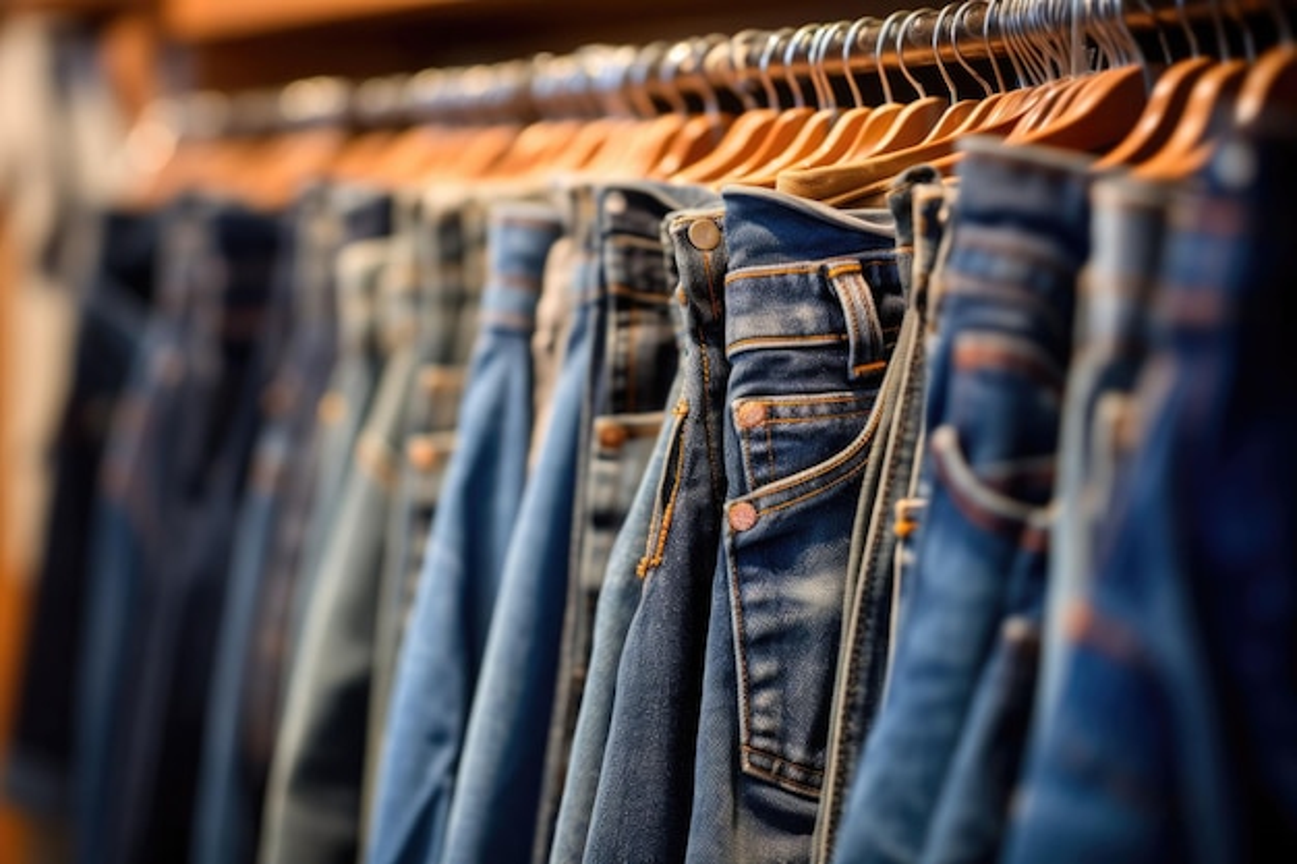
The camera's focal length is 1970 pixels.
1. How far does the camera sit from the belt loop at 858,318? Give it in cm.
Approximately 88.4 centimetres.
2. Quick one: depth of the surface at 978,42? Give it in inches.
Around 37.3 inches.
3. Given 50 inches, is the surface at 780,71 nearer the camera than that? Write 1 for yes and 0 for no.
1
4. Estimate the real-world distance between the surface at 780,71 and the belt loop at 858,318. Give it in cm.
The distance is about 21.9 centimetres.
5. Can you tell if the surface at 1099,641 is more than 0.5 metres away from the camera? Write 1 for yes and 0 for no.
1
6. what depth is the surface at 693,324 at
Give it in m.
0.924 metres from the camera.
